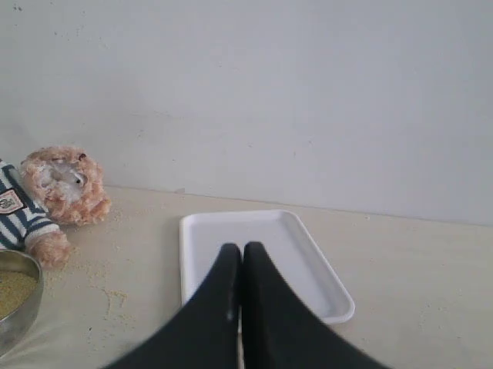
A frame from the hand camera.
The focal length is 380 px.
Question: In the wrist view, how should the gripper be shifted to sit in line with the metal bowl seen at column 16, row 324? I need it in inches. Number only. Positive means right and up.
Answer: [-7.9, -7.0]

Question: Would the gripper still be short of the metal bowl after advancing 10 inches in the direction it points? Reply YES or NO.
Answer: NO

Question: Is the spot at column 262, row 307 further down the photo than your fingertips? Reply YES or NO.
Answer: YES

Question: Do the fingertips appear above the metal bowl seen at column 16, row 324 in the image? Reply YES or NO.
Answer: YES

